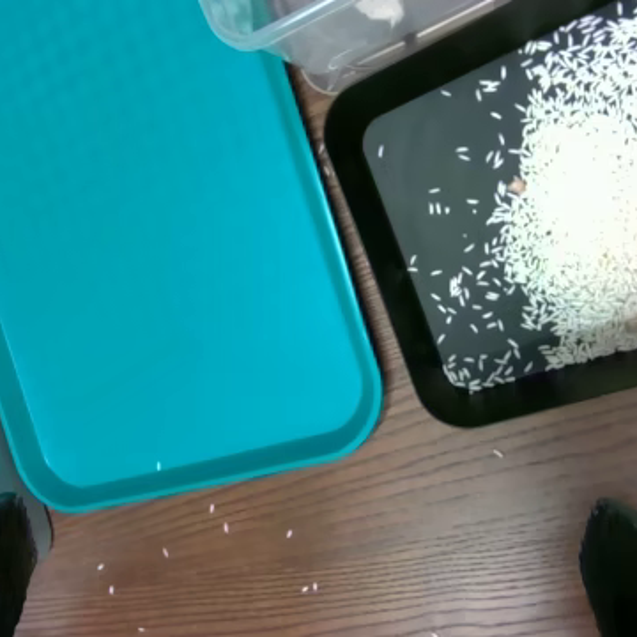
From the end effector fingertips to the teal tray at pixel [115, 156] it is 356 millimetres.
